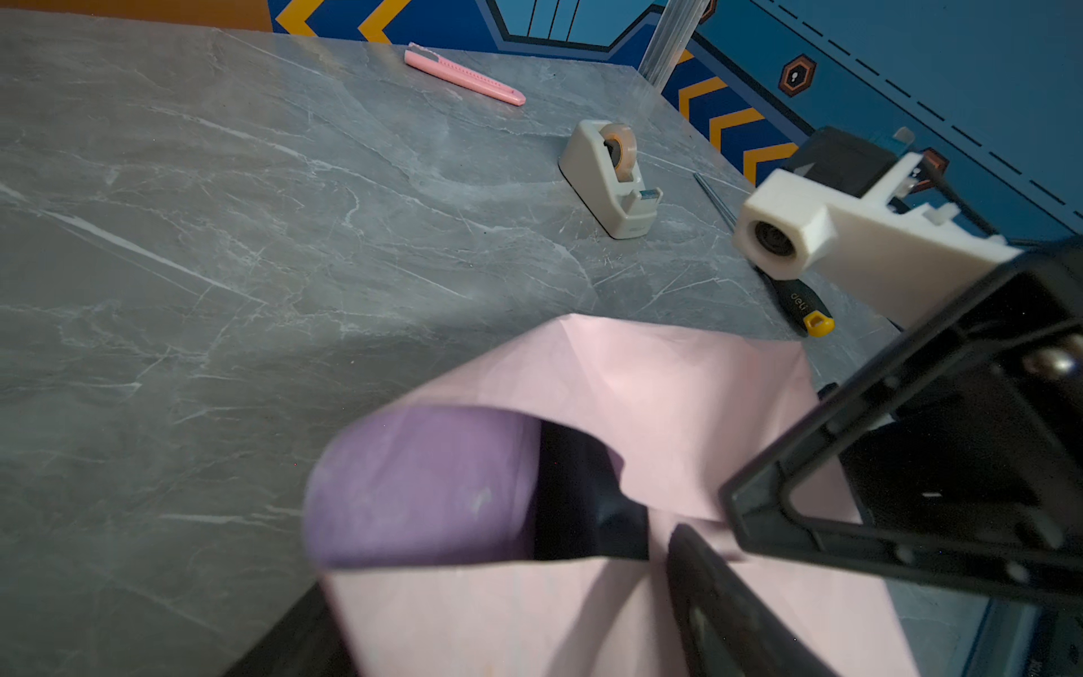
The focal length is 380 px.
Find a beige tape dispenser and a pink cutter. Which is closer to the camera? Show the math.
Beige tape dispenser: at (599, 167), depth ≈ 37.0 cm
Pink cutter: at (423, 57), depth ≈ 42.9 cm
Comparison: 37.0 < 42.9
Closer: beige tape dispenser
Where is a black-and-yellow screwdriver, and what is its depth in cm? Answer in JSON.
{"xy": [798, 302], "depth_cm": 38.2}
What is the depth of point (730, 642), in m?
0.067
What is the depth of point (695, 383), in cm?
12.3
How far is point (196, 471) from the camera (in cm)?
18.3
